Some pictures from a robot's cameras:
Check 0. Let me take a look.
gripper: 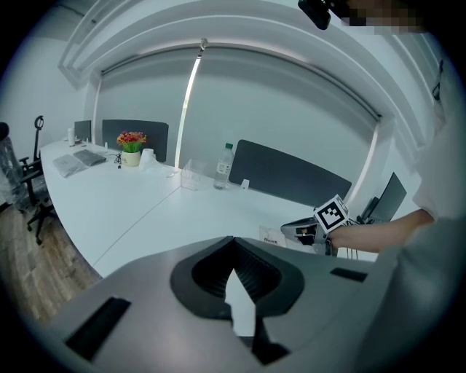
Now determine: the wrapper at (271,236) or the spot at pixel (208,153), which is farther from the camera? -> the spot at pixel (208,153)
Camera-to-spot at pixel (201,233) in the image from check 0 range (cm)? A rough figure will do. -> around 28 centimetres
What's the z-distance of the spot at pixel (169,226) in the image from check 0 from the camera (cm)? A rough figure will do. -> around 26 centimetres
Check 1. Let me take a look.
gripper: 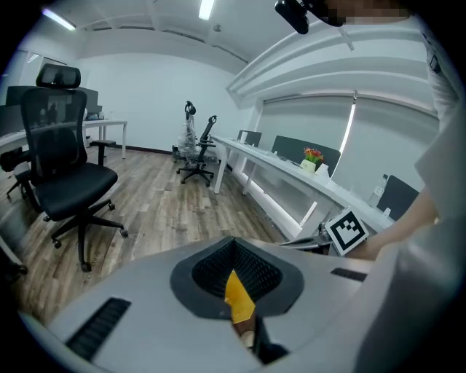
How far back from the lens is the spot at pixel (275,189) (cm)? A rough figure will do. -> around 168 centimetres
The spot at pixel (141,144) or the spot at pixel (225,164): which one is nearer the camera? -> the spot at pixel (225,164)
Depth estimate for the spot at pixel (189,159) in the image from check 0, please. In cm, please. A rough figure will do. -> around 91 centimetres
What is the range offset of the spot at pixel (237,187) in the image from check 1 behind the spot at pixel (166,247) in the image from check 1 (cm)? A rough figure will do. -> around 134 centimetres
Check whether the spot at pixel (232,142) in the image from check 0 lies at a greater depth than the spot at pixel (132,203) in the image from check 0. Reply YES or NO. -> YES
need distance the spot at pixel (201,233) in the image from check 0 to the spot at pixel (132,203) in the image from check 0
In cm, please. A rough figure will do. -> around 25 centimetres
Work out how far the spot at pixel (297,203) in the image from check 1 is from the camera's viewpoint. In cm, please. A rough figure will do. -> around 129 centimetres
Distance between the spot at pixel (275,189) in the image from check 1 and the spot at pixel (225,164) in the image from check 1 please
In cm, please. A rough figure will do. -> around 88 centimetres
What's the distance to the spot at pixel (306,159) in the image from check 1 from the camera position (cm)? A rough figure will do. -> around 79 centimetres
